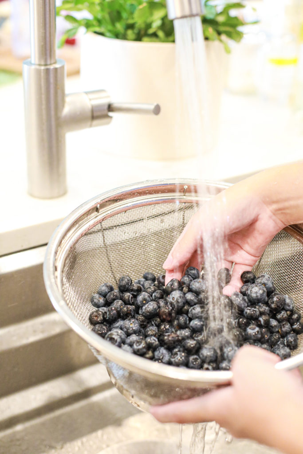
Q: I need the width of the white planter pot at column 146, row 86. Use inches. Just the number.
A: 7.5
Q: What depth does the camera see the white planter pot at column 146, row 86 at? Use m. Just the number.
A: 0.924
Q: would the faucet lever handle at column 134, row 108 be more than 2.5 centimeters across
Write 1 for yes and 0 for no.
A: 0
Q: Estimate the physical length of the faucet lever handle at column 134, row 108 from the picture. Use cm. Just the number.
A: 5.8
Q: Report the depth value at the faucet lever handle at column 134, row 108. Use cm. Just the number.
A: 84.5
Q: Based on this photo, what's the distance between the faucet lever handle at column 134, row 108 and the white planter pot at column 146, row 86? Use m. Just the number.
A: 0.090
